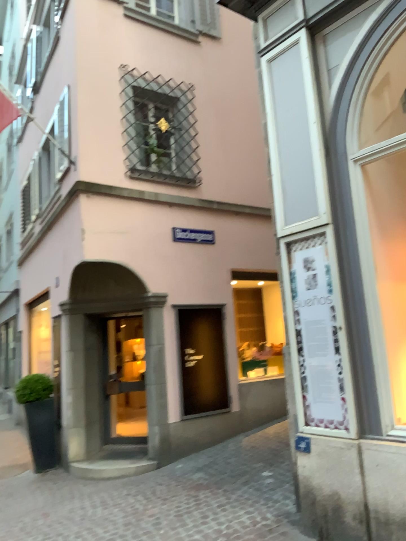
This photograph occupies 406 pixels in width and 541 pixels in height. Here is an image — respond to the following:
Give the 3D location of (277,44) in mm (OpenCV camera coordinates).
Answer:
(666, -1958, 4031)

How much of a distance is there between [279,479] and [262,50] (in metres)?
4.22

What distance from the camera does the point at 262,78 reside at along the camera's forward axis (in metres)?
4.20

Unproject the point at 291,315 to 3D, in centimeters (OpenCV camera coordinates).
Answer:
(74, 42, 376)

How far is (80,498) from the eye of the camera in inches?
190

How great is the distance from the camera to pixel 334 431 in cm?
338

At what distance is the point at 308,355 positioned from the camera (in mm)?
3623

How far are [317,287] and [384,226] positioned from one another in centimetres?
69

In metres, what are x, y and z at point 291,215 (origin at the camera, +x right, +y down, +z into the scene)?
(0.75, -0.41, 3.81)

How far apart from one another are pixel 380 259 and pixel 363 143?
0.98m

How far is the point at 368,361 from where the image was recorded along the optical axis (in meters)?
3.27

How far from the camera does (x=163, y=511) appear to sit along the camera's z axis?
13.7 feet

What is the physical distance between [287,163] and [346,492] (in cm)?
258

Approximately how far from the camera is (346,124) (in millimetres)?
3535

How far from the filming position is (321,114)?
12.1ft

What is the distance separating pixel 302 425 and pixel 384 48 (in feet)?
9.72

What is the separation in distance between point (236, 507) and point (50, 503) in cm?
206

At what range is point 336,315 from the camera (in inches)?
135
